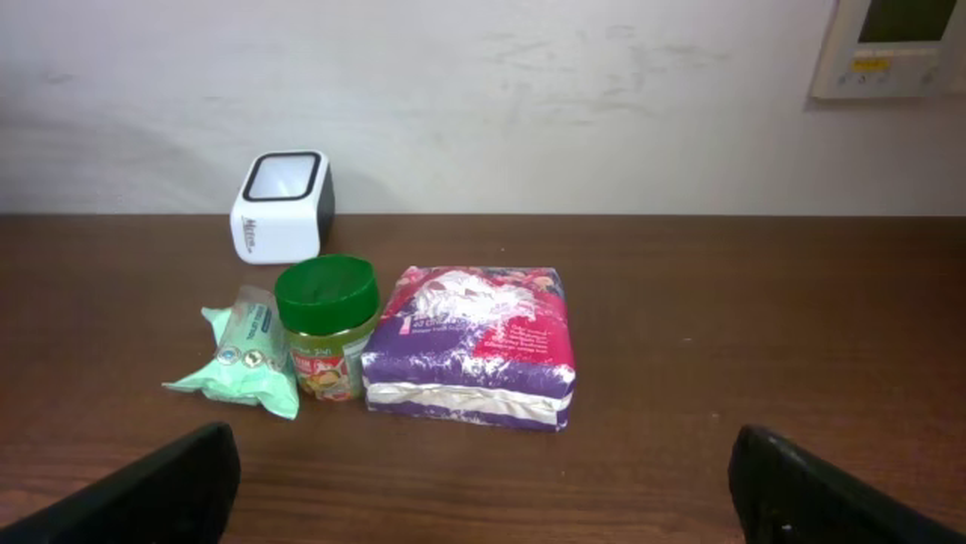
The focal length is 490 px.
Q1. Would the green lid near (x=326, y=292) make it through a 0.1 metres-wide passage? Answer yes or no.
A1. yes

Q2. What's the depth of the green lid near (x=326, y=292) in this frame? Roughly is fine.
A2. 31 centimetres

